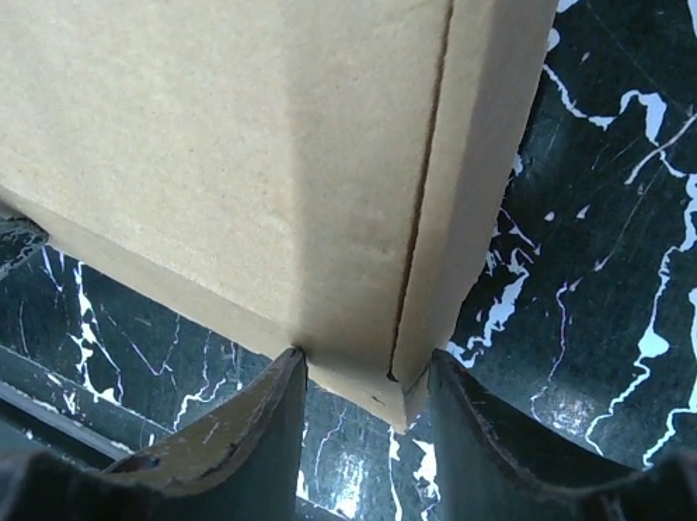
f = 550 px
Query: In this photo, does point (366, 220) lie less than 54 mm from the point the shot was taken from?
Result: no
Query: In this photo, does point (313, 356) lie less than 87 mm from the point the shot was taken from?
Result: no
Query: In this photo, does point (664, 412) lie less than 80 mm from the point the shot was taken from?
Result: no
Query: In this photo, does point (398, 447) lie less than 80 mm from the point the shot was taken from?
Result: no
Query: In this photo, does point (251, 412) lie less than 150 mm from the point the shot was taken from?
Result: yes
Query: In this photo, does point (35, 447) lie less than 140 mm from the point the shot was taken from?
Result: no
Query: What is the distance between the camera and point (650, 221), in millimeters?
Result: 134 mm
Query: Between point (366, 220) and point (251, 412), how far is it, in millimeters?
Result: 43 mm
